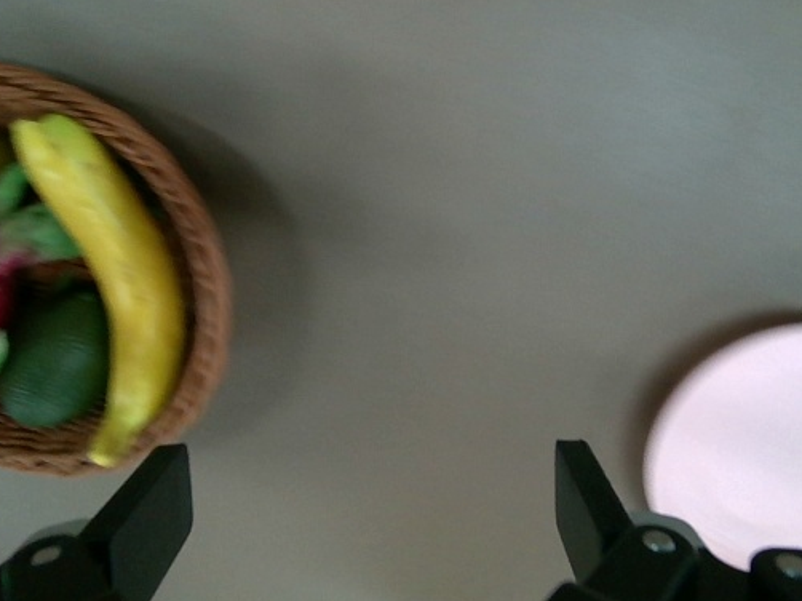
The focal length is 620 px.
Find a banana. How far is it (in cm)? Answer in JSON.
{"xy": [75, 176], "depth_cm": 32.1}
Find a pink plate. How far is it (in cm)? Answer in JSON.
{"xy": [785, 445], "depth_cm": 40.3}
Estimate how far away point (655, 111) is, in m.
0.368
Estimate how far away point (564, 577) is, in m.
0.450
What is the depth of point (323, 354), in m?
0.421
